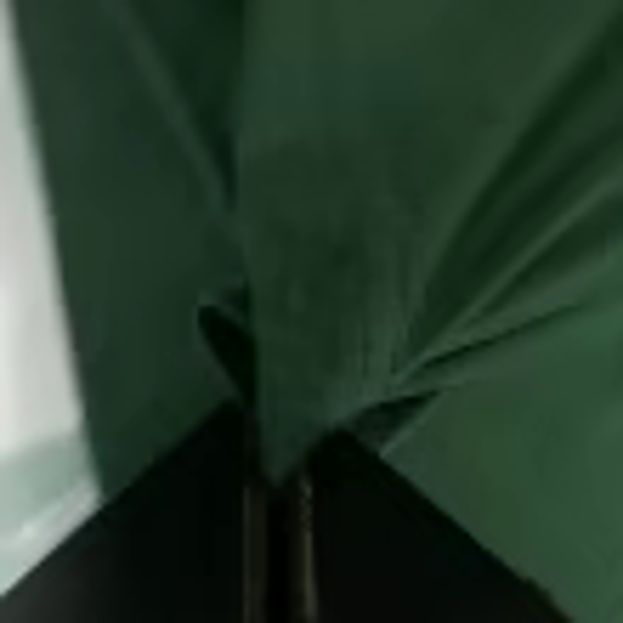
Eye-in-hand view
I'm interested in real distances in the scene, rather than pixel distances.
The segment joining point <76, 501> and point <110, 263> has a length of 2 inches.
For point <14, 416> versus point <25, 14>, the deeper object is point <14, 416>.
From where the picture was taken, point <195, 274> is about 10 inches away.
